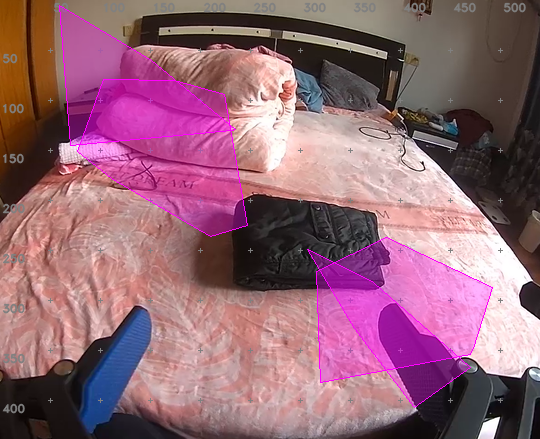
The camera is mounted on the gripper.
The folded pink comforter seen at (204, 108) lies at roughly 82 cm from the camera.
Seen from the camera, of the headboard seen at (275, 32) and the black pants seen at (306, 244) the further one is the headboard.
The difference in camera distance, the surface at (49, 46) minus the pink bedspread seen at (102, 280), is 95 cm.
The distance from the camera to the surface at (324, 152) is 111 cm.
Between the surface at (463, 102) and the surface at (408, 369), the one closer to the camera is the surface at (408, 369).
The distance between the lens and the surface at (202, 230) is 65 cm.
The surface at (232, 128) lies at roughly 85 cm from the camera.
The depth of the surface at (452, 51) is 170 cm.
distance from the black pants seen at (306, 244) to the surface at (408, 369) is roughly 46 cm
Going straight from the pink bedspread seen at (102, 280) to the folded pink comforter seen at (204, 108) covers 59 cm.
